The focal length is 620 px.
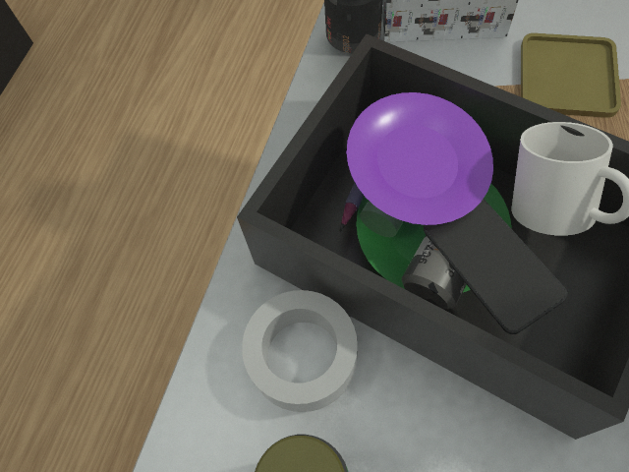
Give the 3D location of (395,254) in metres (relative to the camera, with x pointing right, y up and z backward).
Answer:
(0.091, -0.020, -0.693)

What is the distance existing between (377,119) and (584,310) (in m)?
0.30

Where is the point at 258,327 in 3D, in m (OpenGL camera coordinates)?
(-0.056, -0.093, -0.628)

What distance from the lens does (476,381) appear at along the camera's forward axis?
62.4 centimetres

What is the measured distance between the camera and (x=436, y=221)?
610 mm

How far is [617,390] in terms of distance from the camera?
51.1 centimetres

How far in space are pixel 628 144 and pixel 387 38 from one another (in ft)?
1.16

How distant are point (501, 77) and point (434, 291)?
350 millimetres

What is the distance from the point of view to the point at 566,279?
67.5 cm

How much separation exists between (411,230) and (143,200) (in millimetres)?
1003

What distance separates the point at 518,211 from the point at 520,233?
0.08m

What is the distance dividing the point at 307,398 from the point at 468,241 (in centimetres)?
22.0

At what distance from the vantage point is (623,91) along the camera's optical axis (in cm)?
77.7

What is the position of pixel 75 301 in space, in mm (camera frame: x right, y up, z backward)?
(-559, -153, -1445)

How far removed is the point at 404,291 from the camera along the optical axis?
557 mm

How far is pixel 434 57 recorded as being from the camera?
82.1cm

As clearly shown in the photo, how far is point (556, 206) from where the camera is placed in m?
0.59

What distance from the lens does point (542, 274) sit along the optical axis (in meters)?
0.58
